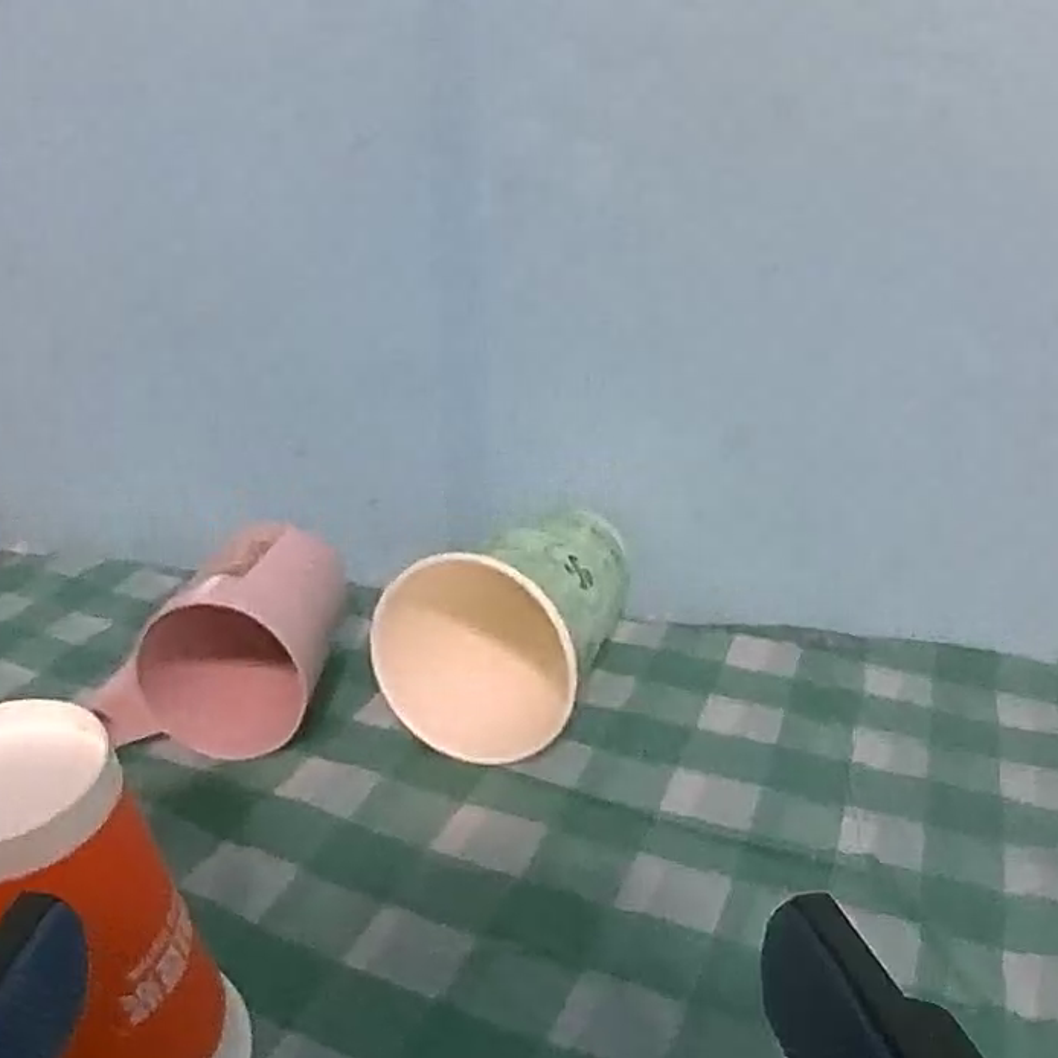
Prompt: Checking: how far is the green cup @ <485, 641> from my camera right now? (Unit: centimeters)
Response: It's 42.2 centimeters away.

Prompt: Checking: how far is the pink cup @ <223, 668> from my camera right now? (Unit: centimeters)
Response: It's 41.7 centimeters away.

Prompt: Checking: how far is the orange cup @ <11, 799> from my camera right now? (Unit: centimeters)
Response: It's 19.6 centimeters away.

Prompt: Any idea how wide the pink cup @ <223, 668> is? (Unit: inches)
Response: Looks like 2.9 inches.

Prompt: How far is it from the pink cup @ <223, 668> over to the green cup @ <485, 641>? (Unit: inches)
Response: My estimate is 4.7 inches.

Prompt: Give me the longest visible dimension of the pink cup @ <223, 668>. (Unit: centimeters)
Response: Looks like 11.3 centimeters.

